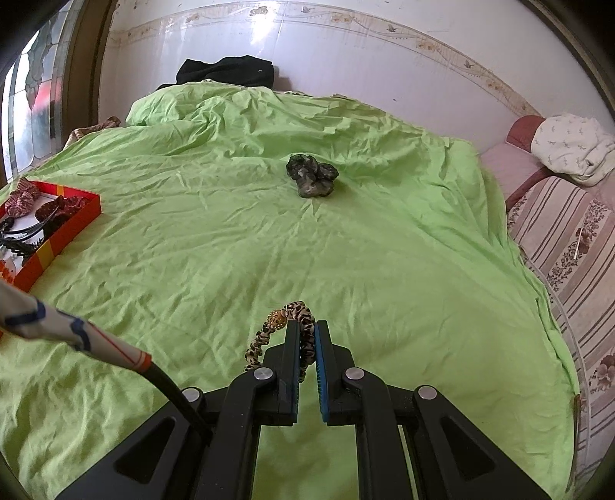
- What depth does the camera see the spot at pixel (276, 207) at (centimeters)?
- It's roughly 34.7 centimeters from the lens.
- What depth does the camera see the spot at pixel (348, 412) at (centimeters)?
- It's roughly 6.5 centimeters from the lens.
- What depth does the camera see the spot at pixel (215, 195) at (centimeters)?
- It's roughly 33.9 centimeters from the lens.
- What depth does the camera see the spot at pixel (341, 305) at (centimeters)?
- It's roughly 23.6 centimeters from the lens.
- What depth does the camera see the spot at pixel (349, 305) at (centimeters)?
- It's roughly 23.8 centimeters from the lens.
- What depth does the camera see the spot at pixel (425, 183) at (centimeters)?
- It's roughly 45.6 centimeters from the lens.
